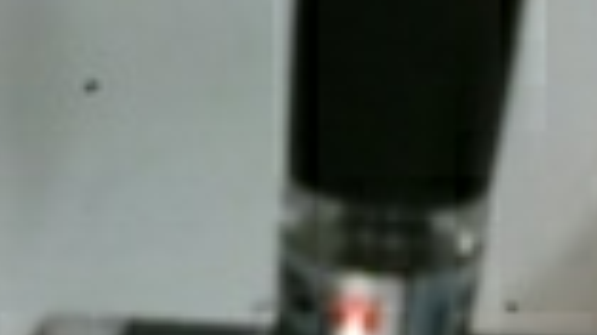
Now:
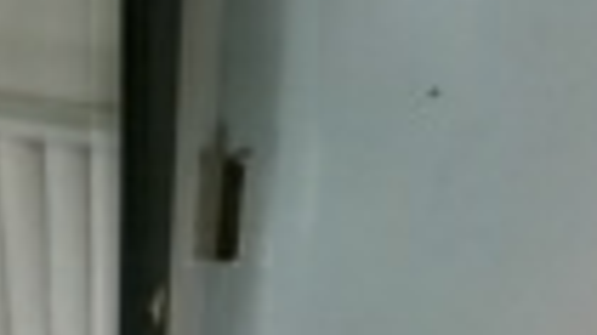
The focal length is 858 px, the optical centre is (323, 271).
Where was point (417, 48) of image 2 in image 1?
[91, 24]
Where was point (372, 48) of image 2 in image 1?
[23, 4]
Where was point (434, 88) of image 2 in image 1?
[109, 86]
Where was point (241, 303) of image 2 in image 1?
out of view
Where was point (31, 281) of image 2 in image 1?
out of view
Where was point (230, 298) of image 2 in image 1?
out of view
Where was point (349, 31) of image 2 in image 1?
out of view
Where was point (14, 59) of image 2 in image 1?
out of view
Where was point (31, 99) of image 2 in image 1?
out of view
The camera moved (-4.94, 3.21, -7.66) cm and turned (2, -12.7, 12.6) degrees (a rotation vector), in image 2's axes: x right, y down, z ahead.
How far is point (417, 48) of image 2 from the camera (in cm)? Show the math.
In image 1: (91, 24)
Lens distortion: small
Corrected for the turn = (91, 24) rotated by (-2, 12.7, -12.6) degrees = (244, 98)
Shift in x = 244 − 417 = -173 px
Pixels from centre = 244 − 323 = -79 px
Depth = (focal length × move right − pixels from centre × move ahead) / shift = (858 × (-4.94) − (-79) × (-7.66)) / (-173) = (-4238.52 − 605.14) / (-173) = -4843.66 / (-173) = 28.0 cm
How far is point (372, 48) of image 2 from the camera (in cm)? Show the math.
In image 1: (23, 4)
Lens distortion: small
Corrected for the turn = (23, 4) rotated by (-2, 12.7, -12.6) degrees = (181, 97)
Shift in x = 181 − 372 = -191 px
Pixels from centre = 181 − 323 = -142 px
Depth = (focal length × move right − pixels from centre × move ahead) / shift = (858 × (-4.94) − (-142) × (-7.66)) / (-191) = (-4238.52 − 1087.72) / (-191) = -5326.24 / (-191) = 27.9 cm
